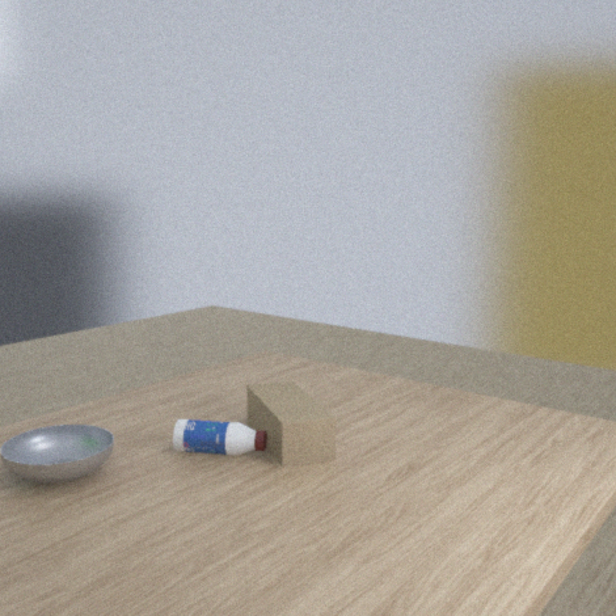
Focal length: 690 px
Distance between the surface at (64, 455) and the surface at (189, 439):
0.181 meters
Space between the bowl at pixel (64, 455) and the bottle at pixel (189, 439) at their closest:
0.086 meters
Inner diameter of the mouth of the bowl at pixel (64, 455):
0.146 meters
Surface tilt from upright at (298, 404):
90 degrees
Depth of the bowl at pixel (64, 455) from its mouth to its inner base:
0.040 meters
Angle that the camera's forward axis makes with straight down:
80 degrees
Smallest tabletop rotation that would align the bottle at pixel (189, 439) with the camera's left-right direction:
9 degrees
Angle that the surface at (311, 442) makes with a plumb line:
0 degrees
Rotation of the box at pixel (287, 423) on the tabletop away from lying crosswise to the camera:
70 degrees
